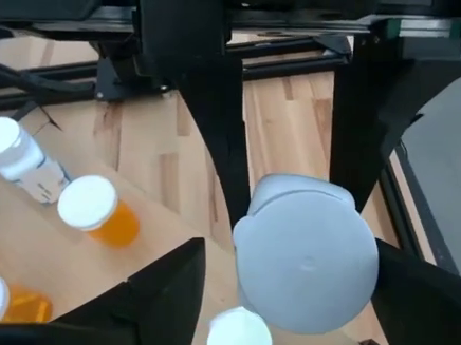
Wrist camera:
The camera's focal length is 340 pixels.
Give the lateral move that would center the gripper on the white bottle near (2, 144). Give it in centimeters.
=> left: 21.5
What's the camera depth reading for the white bottle near (2, 144)? Give it in centimeters.
=> 27.3
